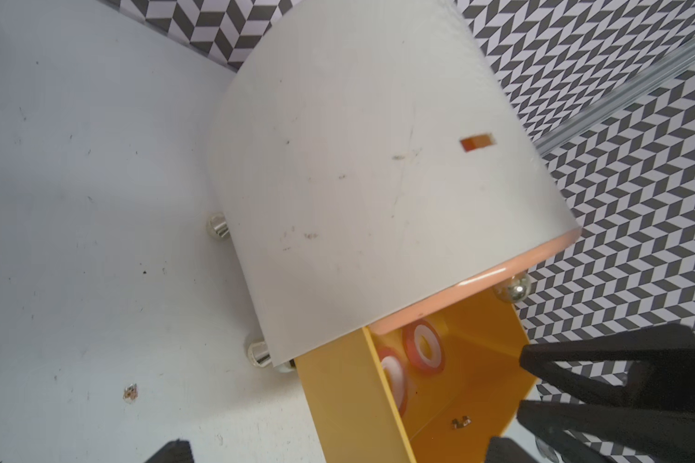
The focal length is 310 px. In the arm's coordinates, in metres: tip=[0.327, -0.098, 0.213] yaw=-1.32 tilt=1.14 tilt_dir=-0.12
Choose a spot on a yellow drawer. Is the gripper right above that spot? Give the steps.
Yellow drawer: at (404, 462)
Spot straight below the gripper: (152, 455)
Error right in the picture ≈ 0.080 m
Error up in the picture ≈ -0.004 m
Picture right, in the arm's axes = (cos(yaw), sin(yaw)) = (cos(-1.32), sin(-1.32)) = (0.248, -0.969)
Picture up, in the arm's axes = (-sin(yaw), cos(yaw)) = (0.969, 0.248)
Move = error right * picture right + error up * picture up = 0.080 * (0.248, -0.969) + (-0.004) * (0.969, 0.248) = (0.016, -0.079) m
Goal = tip + move = (0.327, -0.098) + (0.016, -0.079) = (0.343, -0.177) m
Distance to move = sqrt(0.016^2 + (-0.079)^2) = 0.081 m
Lined up (within 0.02 m)? 0.081 >= 0.02, so no
